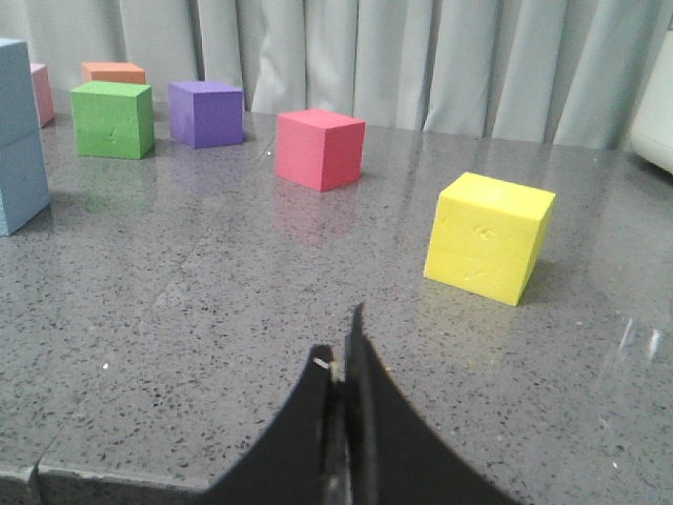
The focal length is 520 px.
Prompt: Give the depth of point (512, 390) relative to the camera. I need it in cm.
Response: 25.2 cm

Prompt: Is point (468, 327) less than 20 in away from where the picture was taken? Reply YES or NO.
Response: YES

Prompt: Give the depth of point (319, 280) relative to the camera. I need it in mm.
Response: 332 mm

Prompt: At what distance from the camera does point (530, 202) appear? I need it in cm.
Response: 32.4 cm

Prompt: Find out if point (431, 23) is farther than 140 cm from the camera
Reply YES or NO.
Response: NO

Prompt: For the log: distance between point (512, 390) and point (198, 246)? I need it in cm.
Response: 22.0 cm

